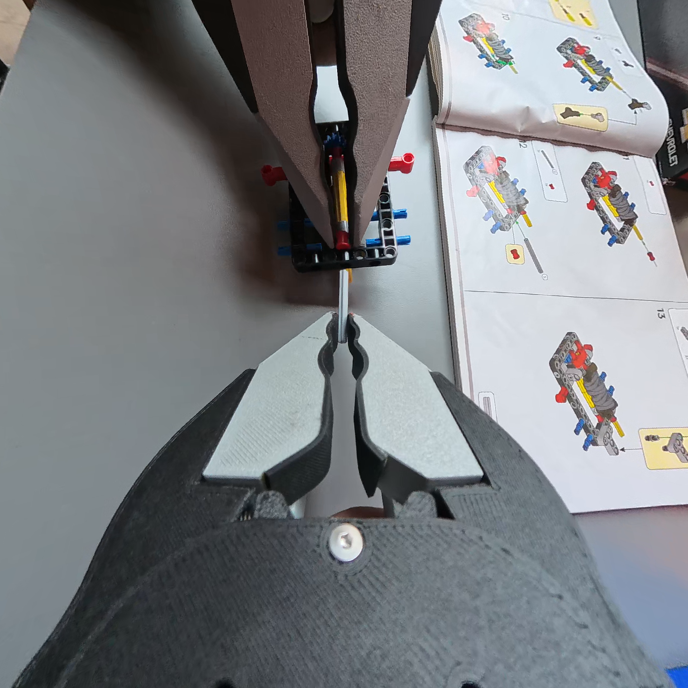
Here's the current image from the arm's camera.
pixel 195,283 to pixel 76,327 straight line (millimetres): 62
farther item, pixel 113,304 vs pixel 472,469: pixel 113,304
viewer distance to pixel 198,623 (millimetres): 41
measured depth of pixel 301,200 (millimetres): 139
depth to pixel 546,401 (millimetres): 179
